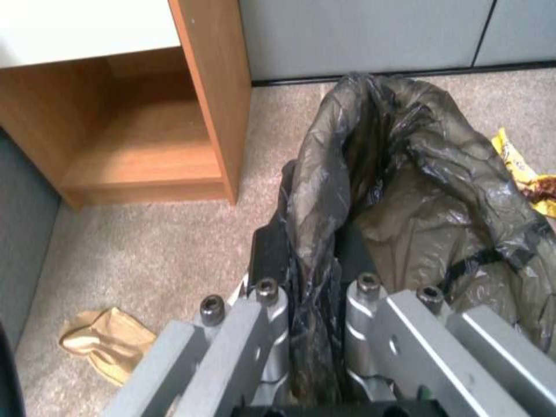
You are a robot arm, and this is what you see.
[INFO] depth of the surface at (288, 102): 76.6 cm
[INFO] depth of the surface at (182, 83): 74.9 cm
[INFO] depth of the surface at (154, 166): 61.6 cm
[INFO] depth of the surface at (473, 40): 66.9 cm
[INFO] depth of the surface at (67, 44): 41.3 cm
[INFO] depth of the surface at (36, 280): 59.3 cm
